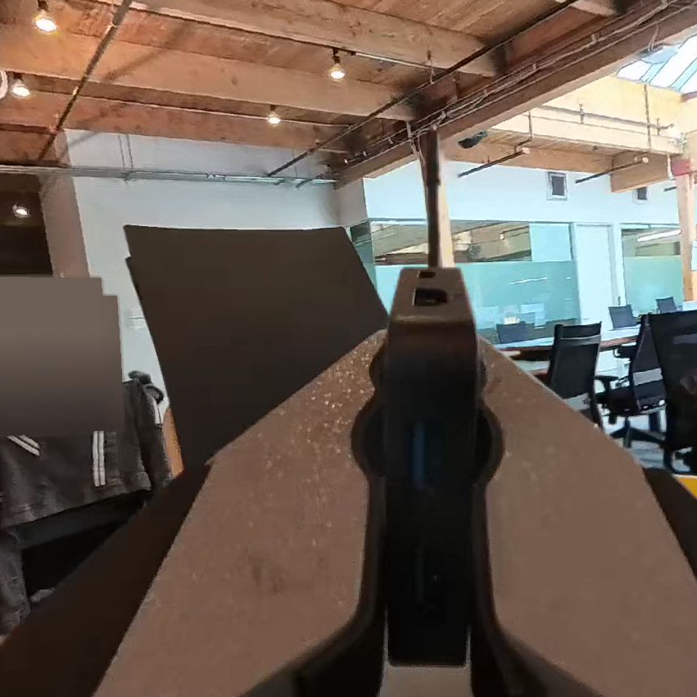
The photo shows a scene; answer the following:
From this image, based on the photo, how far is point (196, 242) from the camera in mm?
850

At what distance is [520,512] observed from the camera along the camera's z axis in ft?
0.273

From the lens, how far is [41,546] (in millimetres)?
2054

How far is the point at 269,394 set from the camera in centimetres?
73.1

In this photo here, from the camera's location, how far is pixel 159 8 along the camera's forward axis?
4456 millimetres

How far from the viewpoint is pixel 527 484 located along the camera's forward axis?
0.288 ft

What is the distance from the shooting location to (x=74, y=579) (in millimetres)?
80
